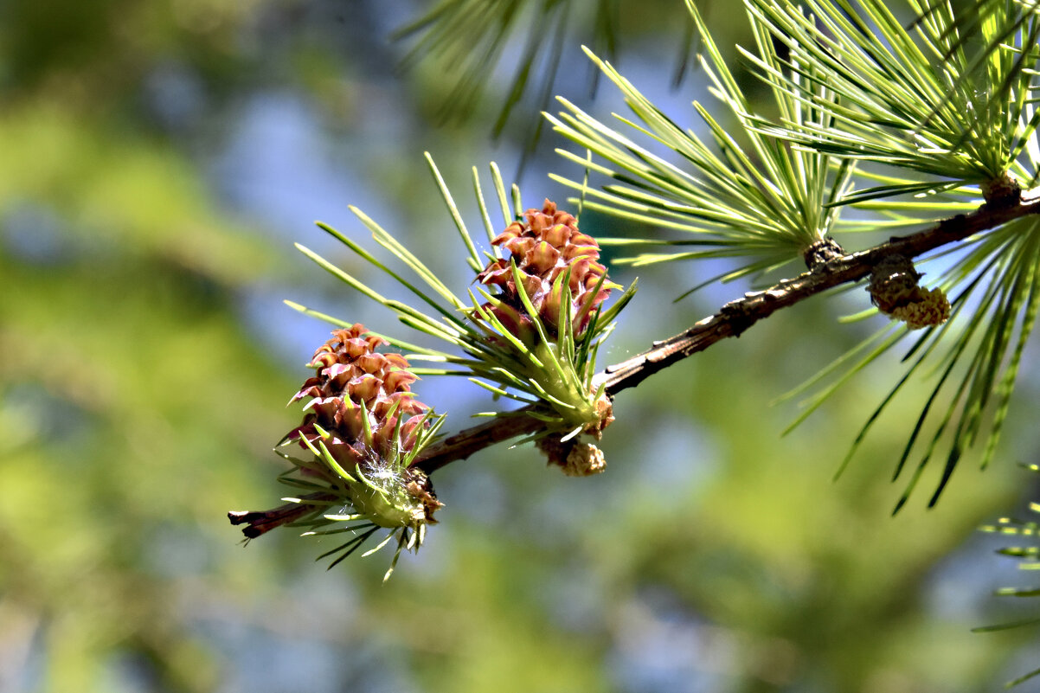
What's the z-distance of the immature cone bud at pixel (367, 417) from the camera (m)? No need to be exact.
Around 0.12 meters.
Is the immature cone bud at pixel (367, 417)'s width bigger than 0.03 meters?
no
